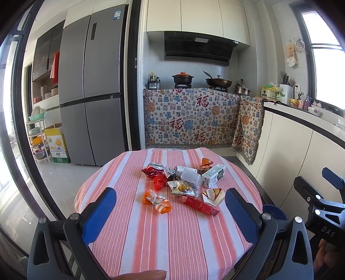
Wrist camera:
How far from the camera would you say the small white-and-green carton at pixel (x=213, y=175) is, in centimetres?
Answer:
About 44.5 cm.
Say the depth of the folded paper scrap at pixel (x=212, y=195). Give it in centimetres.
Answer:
About 40.4 cm.
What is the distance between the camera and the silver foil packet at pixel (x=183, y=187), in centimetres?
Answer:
About 39.0 cm.
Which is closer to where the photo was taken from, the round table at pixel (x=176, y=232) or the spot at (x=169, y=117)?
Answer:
The round table at pixel (x=176, y=232).
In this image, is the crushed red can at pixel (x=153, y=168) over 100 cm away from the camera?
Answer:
No.
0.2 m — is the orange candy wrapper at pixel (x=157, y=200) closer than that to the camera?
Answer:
No.
